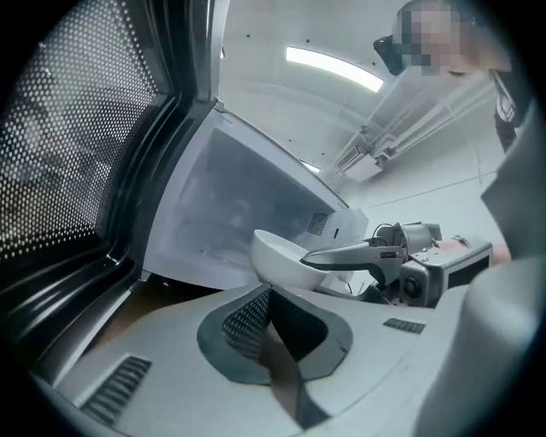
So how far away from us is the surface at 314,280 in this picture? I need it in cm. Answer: 12.8 cm
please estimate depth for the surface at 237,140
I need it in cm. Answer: 15.3 cm
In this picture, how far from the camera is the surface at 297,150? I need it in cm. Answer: 363.7 cm
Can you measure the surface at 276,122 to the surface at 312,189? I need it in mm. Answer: 3592 mm
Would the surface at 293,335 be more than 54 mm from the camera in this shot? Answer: Yes
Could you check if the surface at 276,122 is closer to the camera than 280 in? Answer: Yes
